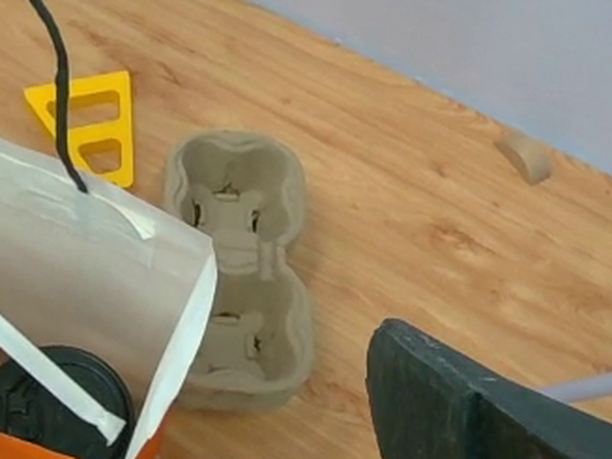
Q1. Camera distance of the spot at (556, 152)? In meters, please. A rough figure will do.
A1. ~0.80 meters.

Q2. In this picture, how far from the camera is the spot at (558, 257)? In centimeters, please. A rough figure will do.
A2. ~73 centimeters.

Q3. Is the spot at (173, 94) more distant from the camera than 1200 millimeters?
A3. No.

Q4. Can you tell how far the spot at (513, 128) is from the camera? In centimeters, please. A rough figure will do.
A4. ~80 centimeters.

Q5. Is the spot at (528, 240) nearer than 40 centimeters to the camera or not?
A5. No.

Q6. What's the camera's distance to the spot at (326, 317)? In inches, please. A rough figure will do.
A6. ~25 inches.

